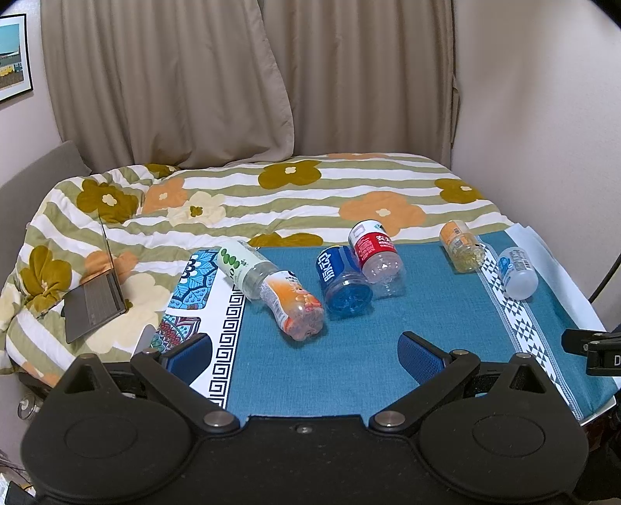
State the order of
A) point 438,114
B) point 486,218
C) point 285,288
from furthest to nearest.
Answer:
point 438,114
point 486,218
point 285,288

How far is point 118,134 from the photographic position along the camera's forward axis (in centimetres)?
121.4

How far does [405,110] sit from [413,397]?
5.328ft

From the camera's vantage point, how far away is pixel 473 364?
8.3 centimetres

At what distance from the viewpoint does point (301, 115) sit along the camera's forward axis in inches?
52.61

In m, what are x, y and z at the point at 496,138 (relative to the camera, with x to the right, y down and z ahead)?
(0.838, -0.568, 0.964)

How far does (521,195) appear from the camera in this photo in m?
0.898

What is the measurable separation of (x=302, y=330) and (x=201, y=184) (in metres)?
1.042

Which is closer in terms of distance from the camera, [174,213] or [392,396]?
[392,396]

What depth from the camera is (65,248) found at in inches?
31.30

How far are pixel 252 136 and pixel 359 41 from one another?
734 mm

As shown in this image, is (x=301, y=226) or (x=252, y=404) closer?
(x=252, y=404)

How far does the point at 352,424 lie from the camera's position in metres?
0.060

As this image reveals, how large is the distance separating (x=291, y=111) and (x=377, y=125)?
19.41 inches

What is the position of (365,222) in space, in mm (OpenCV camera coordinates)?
(100, -75, 461)

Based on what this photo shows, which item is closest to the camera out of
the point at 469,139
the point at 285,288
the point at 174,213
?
the point at 285,288

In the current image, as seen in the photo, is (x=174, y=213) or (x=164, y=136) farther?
(x=164, y=136)

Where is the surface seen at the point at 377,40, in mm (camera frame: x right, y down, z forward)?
(360, -1129, 1064)

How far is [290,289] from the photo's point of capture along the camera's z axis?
1.198 feet

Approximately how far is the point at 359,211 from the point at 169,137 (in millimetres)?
1136

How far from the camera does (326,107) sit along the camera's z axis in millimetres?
1311

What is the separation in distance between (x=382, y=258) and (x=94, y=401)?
380mm

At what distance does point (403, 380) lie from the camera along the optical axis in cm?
31.4
